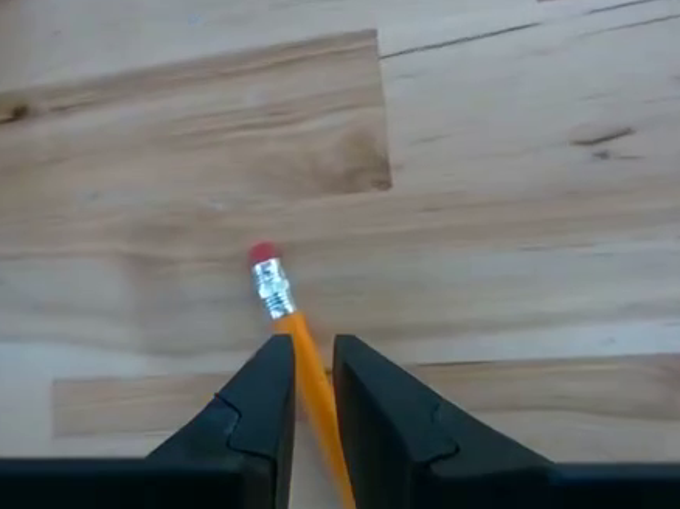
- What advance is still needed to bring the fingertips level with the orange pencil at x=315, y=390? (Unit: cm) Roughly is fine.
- 2 cm.
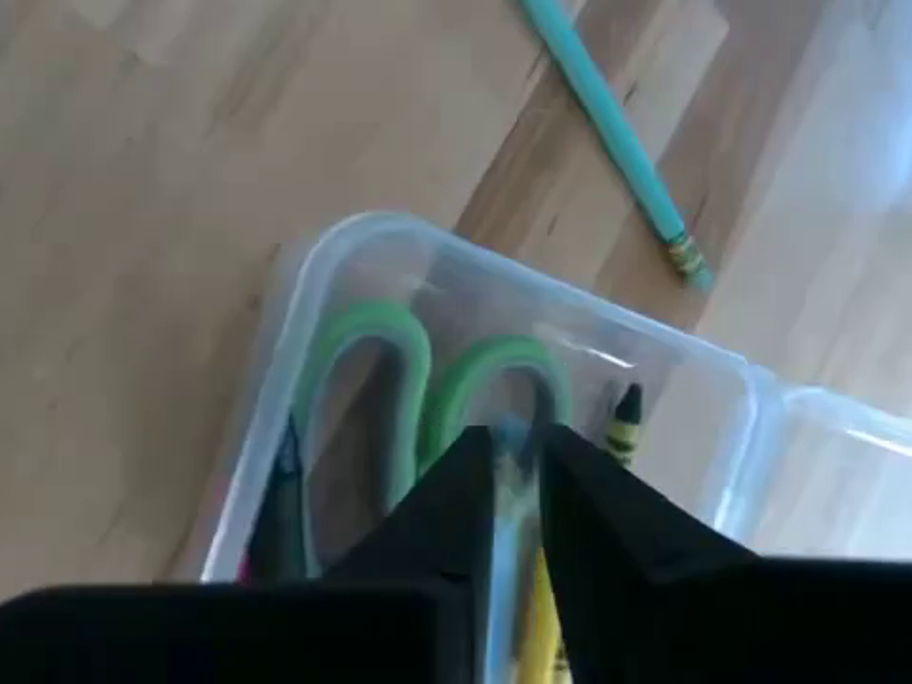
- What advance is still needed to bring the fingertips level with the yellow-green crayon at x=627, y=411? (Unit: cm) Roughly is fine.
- 6 cm.
